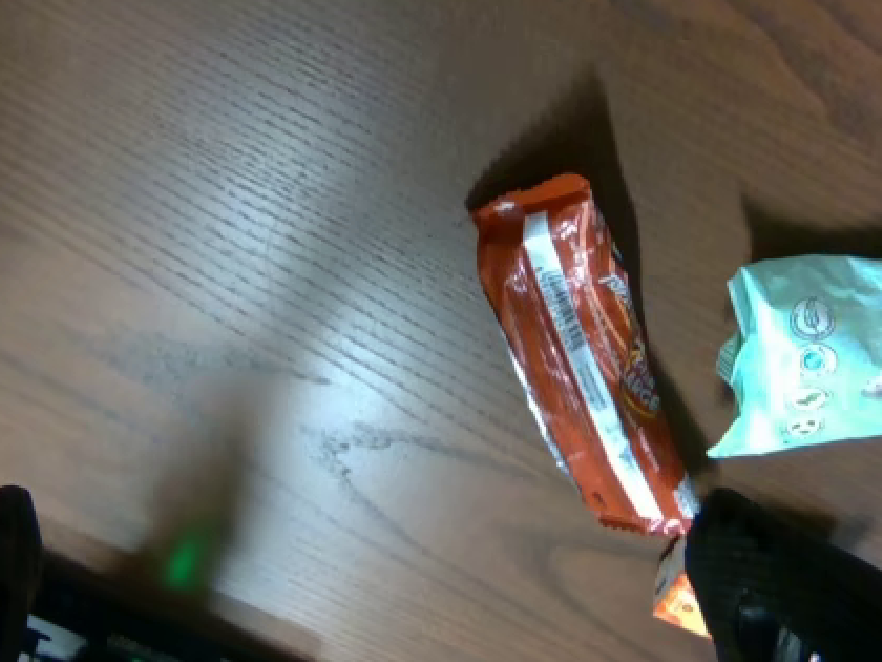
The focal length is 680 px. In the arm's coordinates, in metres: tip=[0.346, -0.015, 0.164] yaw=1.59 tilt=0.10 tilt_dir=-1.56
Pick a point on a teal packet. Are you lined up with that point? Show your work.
Teal packet: pixel (874, 349)
Going straight down, the gripper lands at: (407, 168)
Offset right in the image ≈ 0.151 m
Offset up in the image ≈ -0.039 m
Image right, in the arm's axes = (cos(yaw), sin(yaw)) = (cos(1.59), sin(1.59)) = (-0.019, 1.000)
Image up, in the arm's axes = (-sin(yaw), cos(yaw)) = (-1.000, -0.019)
Move = offset right × image right + offset up × image up = 0.151 × (-0.019, 1.000) + (-0.039) × (-1.000, -0.019) = (0.036, 0.152) m
New position = tip + move = (0.346, -0.015) + (0.036, 0.152) = (0.382, 0.137) m
Distance to move = √(0.036² + 0.152²) = 0.156 m
Lined up (within 0.02 m)? 0.156 ≥ 0.02, so no
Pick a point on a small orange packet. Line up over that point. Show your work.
Small orange packet: pixel (549, 261)
Going straight down, the gripper lands at: (407, 168)
Offset right in the image ≈ 0.051 m
Offset up in the image ≈ -0.022 m
Image right, in the arm's axes = (cos(yaw), sin(yaw)) = (cos(1.59), sin(1.59)) = (-0.019, 1.000)
Image up, in the arm's axes = (-sin(yaw), cos(yaw)) = (-1.000, -0.019)
Move = offset right × image right + offset up × image up = 0.051 × (-0.019, 1.000) + (-0.022) × (-1.000, -0.019) = (0.021, 0.051) m
New position = tip + move = (0.346, -0.015) + (0.021, 0.051) = (0.367, 0.036) m
Distance to move = √(0.021² + 0.051²) = 0.055 m
Lined up already (within 0.02 m)? 0.055 ≥ 0.02, so no
